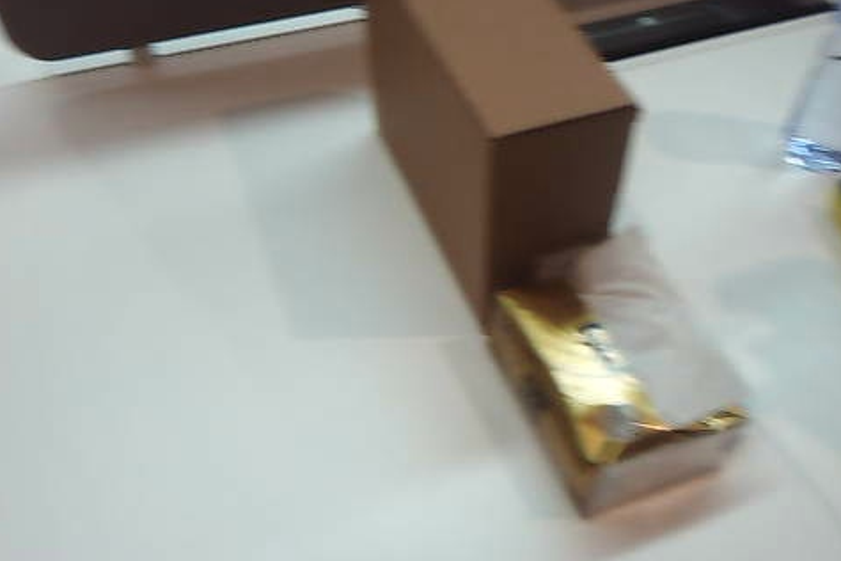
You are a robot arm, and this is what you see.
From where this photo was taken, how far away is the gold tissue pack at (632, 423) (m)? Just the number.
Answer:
0.445
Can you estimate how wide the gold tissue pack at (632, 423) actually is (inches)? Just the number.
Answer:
4.5
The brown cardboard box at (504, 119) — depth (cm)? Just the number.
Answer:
43.3
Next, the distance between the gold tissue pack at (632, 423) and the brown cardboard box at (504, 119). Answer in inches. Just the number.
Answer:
7.1
